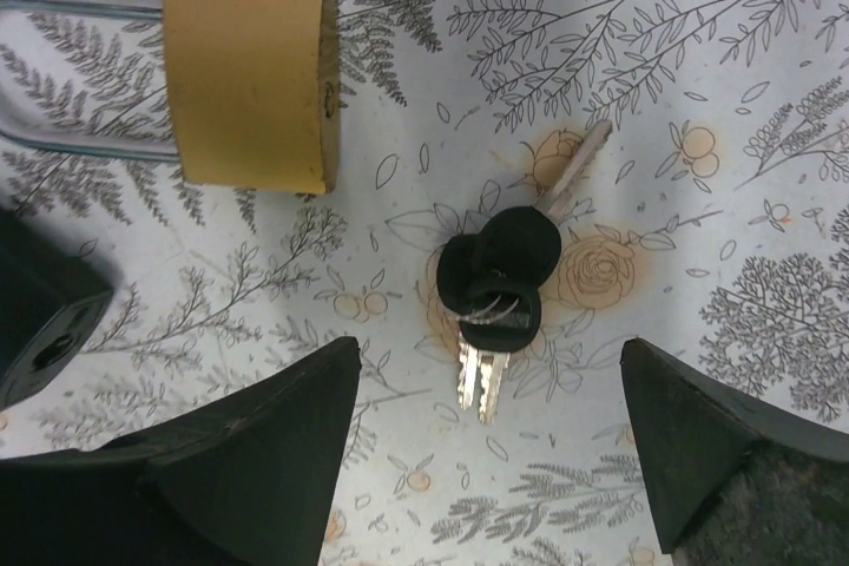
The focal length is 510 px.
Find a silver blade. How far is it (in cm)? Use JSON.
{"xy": [552, 205], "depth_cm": 16.7}
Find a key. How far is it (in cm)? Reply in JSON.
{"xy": [489, 341], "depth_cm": 16.9}
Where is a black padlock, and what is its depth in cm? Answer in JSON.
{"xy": [48, 291], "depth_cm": 15.5}
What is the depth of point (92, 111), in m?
0.162
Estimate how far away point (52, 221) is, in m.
0.173
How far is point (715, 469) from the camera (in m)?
0.087
